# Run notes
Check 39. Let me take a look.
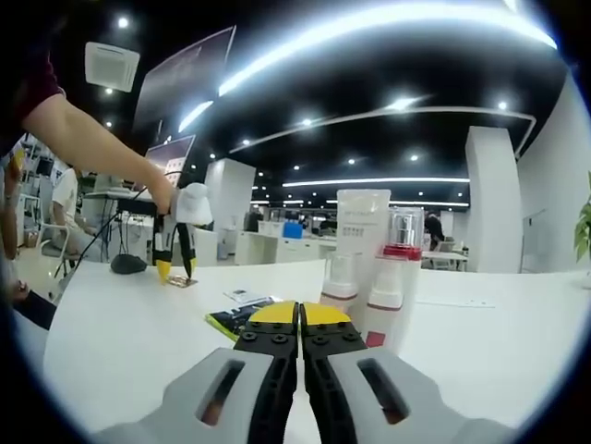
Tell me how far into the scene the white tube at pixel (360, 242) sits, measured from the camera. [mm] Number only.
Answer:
188
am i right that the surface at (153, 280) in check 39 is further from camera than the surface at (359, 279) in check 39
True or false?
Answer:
True
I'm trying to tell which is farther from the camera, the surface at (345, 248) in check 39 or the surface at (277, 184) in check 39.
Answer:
surface at (277, 184) in check 39
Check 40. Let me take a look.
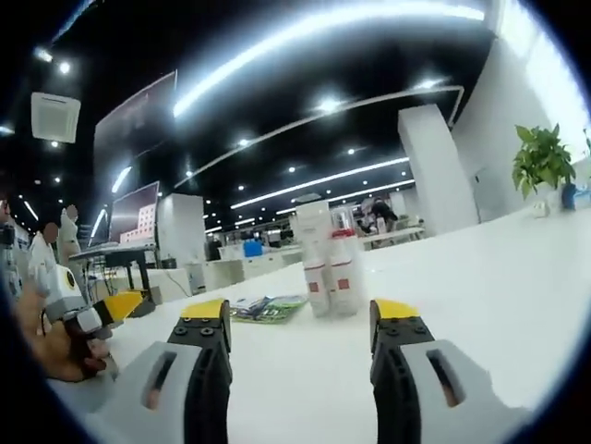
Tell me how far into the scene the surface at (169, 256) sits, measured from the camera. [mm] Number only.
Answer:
3932
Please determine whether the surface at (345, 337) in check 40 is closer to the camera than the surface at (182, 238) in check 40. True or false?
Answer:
True
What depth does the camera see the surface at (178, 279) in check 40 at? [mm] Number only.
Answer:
1770
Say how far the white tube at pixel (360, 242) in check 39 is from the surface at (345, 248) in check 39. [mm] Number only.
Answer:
17
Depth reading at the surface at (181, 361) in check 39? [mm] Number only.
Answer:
124
